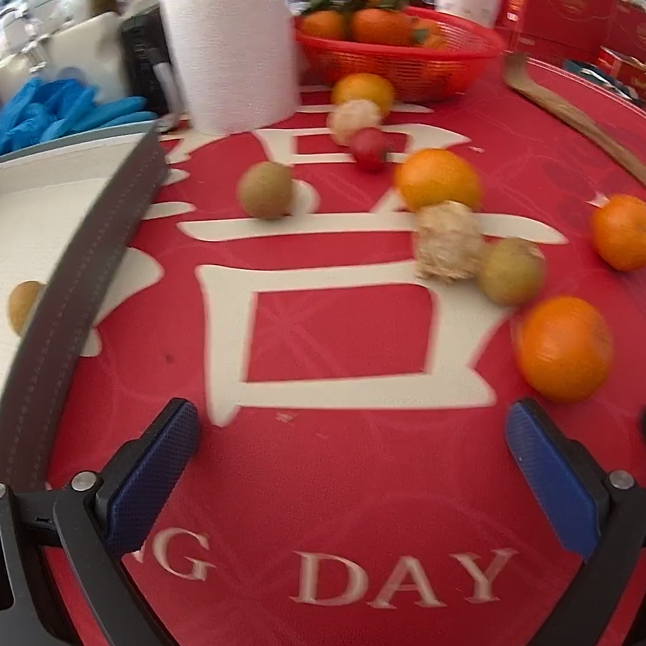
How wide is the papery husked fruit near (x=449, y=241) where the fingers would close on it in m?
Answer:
0.027m
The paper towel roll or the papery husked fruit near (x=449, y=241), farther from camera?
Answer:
the paper towel roll
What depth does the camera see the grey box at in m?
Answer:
0.119m
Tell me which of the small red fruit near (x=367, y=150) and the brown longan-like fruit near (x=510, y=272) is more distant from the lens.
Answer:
the small red fruit
